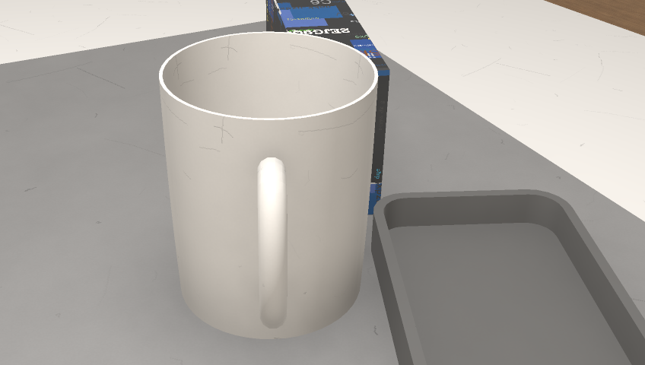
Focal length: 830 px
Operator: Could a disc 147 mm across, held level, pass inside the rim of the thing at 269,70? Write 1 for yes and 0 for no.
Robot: 0
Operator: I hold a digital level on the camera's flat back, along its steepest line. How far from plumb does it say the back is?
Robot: ~31°
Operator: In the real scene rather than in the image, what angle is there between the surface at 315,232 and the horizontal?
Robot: ~89°
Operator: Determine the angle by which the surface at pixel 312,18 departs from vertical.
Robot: ~90°
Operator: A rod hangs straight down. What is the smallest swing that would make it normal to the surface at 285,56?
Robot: ~90°
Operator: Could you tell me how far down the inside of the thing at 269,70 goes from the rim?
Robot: ~94 mm
